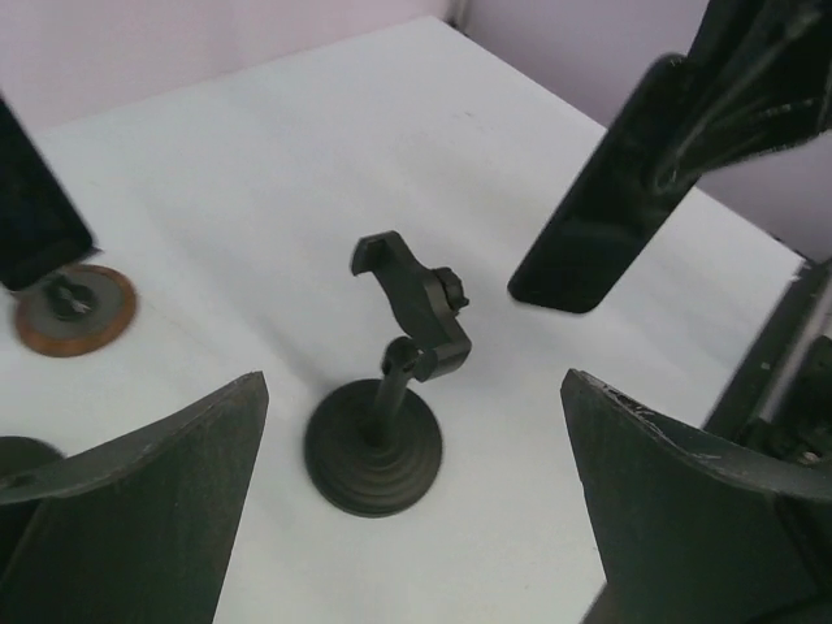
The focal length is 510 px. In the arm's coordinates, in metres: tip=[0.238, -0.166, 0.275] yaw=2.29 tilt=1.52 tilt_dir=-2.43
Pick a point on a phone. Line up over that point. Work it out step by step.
Phone: at (44, 237)
Going straight down, the gripper lands at: (353, 559)
Error right in the image ≈ -0.243 m
Error up in the image ≈ 0.187 m
Image right, in the arm's axes = (cos(yaw), sin(yaw)) = (cos(2.29), sin(2.29)) = (-0.659, 0.752)
Image up, in the arm's axes = (-sin(yaw), cos(yaw)) = (-0.752, -0.659)
Move = error right × image right + error up × image up = -0.243 × (-0.659, 0.752) + 0.187 × (-0.752, -0.659) = (0.020, -0.306) m
Target = tip + move = (0.238, -0.166) + (0.020, -0.306) = (0.258, -0.472) m
Length of the move = √(0.020² + (-0.306)²) = 0.307 m
Lined up to begin with (within 0.02 m)? 0.307 ≥ 0.02, so no
